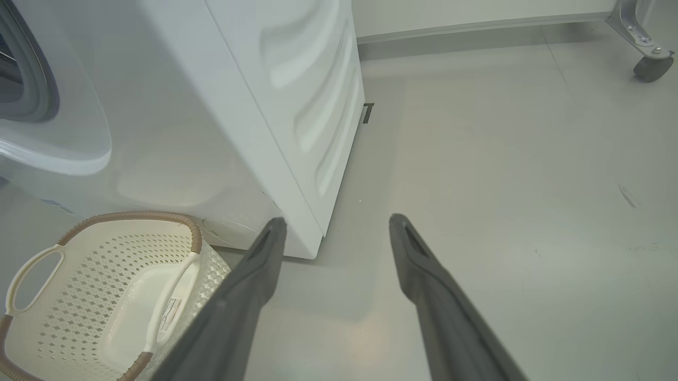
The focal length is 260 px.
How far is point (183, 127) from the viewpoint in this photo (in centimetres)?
19.6

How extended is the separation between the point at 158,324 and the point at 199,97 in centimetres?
22.5

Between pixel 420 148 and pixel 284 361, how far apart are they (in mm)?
426

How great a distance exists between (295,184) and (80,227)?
36.1cm

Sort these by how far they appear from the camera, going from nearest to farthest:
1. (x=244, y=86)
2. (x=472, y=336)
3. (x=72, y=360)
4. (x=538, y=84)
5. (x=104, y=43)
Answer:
(x=472, y=336), (x=104, y=43), (x=244, y=86), (x=72, y=360), (x=538, y=84)

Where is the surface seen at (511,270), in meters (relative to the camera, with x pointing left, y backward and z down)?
(-0.233, -0.347, 0.108)

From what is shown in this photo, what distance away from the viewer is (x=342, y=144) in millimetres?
465

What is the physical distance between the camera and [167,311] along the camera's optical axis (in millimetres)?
269

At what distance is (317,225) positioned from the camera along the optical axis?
0.383 m

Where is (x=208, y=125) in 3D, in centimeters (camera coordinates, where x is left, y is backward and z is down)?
(9.5, -19.0, -4.7)

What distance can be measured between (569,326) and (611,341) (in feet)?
0.140

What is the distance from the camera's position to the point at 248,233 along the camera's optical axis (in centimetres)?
35.3

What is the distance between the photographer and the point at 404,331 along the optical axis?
12.96 inches

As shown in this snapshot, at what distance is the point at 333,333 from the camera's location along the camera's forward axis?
1.136 ft

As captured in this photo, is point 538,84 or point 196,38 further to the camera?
point 538,84

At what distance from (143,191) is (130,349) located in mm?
262

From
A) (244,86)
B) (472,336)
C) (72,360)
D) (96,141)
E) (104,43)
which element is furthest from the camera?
(72,360)

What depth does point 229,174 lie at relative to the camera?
23.7 centimetres

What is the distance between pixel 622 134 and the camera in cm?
43.8

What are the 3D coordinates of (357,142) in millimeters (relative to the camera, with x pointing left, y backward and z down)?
(-43, -570, -103)

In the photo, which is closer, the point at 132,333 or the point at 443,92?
the point at 132,333

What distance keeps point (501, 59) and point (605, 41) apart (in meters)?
0.257

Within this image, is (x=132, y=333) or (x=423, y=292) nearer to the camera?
(x=423, y=292)
